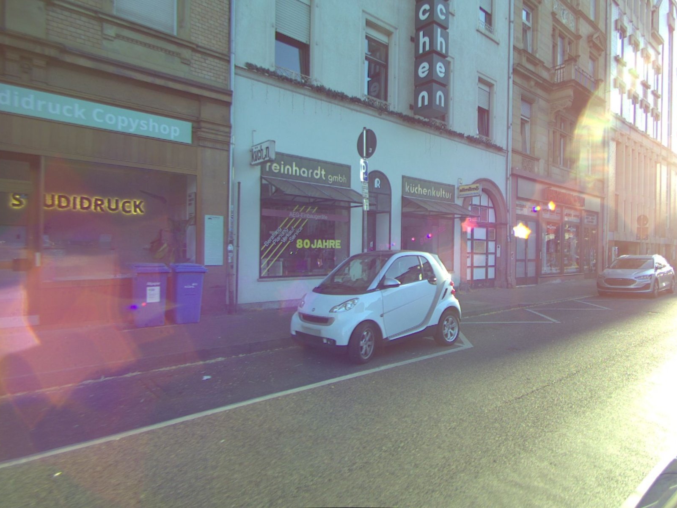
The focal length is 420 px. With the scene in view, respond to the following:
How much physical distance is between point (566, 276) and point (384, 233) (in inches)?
479

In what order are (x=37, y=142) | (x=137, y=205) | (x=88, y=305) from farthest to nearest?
(x=137, y=205) > (x=88, y=305) > (x=37, y=142)

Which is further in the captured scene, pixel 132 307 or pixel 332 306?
pixel 132 307

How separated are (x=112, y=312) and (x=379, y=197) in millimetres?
7709

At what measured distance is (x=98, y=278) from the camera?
7576 millimetres

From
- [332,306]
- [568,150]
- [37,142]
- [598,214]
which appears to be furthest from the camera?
[598,214]

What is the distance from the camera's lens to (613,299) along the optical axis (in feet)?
43.2

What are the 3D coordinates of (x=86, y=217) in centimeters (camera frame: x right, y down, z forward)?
(-610, -84, 1034)

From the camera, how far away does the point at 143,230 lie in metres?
11.1

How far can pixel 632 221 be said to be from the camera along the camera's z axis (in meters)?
26.0

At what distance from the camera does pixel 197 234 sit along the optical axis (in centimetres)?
856

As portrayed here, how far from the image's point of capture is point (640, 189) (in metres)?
26.8

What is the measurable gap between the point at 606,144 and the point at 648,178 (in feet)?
27.9

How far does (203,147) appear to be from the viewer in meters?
8.65

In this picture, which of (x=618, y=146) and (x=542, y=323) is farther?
(x=618, y=146)

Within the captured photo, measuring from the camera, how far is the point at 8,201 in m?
9.42

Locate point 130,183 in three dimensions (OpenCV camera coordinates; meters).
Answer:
(-5.32, -1.73, 10.90)

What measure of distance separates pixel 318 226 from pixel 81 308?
1099 cm

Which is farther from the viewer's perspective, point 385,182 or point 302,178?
point 385,182

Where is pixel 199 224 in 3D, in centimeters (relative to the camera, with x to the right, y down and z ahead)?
(-281, -57, 860)

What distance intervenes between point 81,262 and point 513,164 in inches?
586

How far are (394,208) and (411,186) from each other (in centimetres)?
97

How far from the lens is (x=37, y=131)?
22.6ft
